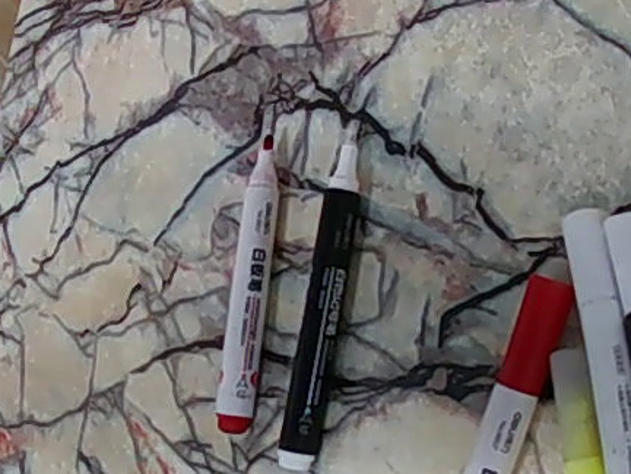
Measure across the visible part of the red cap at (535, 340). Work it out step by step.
Actual size ~ 3.8 cm
Edge pixels: (519, 390), (556, 278)
Size in the image = sqrt((556 - 519)**2 + (390 - 278)**2) = 118 px
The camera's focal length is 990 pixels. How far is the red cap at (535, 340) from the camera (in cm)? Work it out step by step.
Distance from the camera = focal length * actual size / size in the image = 990 * 3.8 / 118 = 31.9 cm
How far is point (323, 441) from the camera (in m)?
0.39
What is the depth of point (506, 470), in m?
0.32
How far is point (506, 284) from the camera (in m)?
0.34
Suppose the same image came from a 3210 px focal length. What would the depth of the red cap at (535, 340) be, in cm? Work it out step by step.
Distance from the camera = focal length * actual size / size in the image = 3210 * 3.8 / 118 = 103.4 cm
